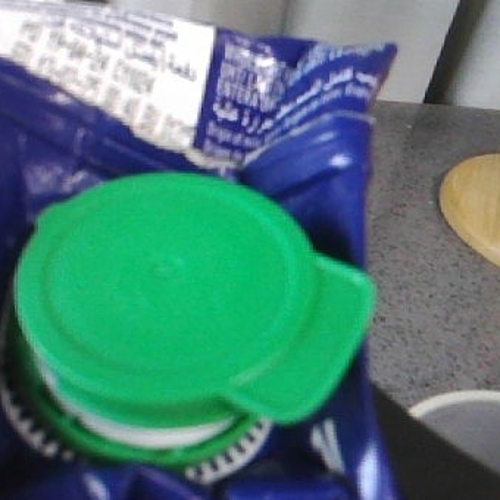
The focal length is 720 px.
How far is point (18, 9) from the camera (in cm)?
8.5
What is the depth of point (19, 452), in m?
0.074
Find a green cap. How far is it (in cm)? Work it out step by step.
Position in the image: (181, 305)
Edges: (16, 301), (372, 301)
Size in the image = 372 - 16 = 356 px
True size: about 3.5 cm
Distance from the camera = focal length * true size / size in the image = 720 * 3.5 / 356 = 7.1 cm
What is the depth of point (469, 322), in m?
0.351
